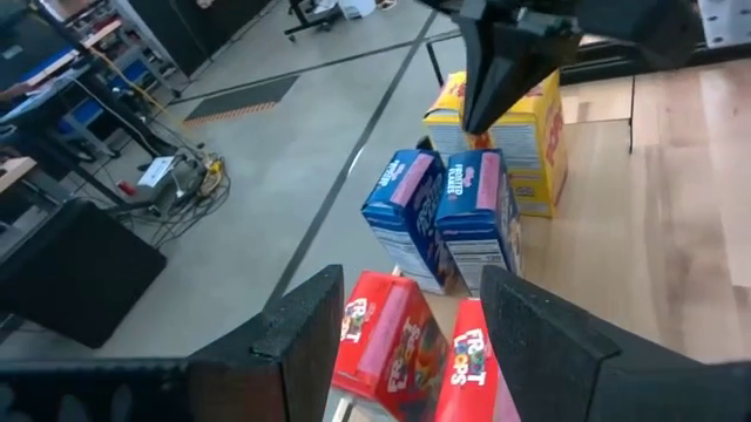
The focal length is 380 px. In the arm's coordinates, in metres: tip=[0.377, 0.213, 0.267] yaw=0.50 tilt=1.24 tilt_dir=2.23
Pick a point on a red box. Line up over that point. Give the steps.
Red box: at (475, 396)
Spot straight below the gripper: (493, 406)
Error right in the image ≈ -0.007 m
Error up in the image ≈ 0.006 m
Image right, in the arm's axes = (cos(yaw), sin(yaw)) = (cos(0.50), sin(0.50)) = (0.878, 0.479)
Image up, in the arm's axes = (-sin(yaw), cos(yaw)) = (-0.479, 0.878)
Move = error right × image right + error up × image up = -0.007 × (0.878, 0.479) + 0.006 × (-0.479, 0.878) = (-0.009, 0.002) m
Goal = tip + move = (0.377, 0.213) + (-0.009, 0.002) = (0.368, 0.215) m
Distance to move = √((-0.009)² + 0.002²) = 0.009 m
Lined up before moving (within 0.02 m)? 0.009 < 0.02, so yes
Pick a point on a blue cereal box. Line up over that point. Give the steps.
Blue cereal box: at (400, 206)
Spot straight below the gripper: (493, 406)
Error right in the image ≈ -0.035 m
Error up in the image ≈ 0.147 m
Image right, in the arm's axes = (cos(yaw), sin(yaw)) = (cos(0.50), sin(0.50)) = (0.878, 0.479)
Image up, in the arm's axes = (-sin(yaw), cos(yaw)) = (-0.479, 0.878)
Move = error right × image right + error up × image up = -0.035 × (0.878, 0.479) + 0.147 × (-0.479, 0.878) = (-0.101, 0.112) m
Goal = tip + move = (0.377, 0.213) + (-0.101, 0.112) = (0.276, 0.325) m
Distance to move = √((-0.101)² + 0.112²) = 0.151 m
Lined up before moving (within 0.02 m)? 0.151 ≥ 0.02, so no
